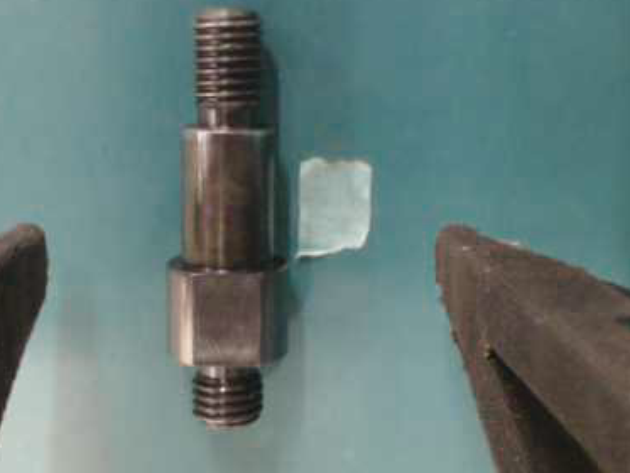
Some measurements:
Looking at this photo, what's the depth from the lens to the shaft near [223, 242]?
Roughly 6.6 inches from the viewpoint.
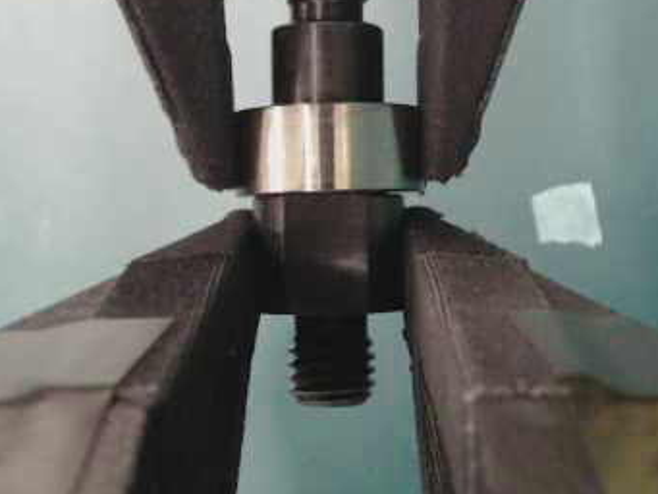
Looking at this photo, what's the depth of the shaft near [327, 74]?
Roughly 6.1 inches from the viewpoint.
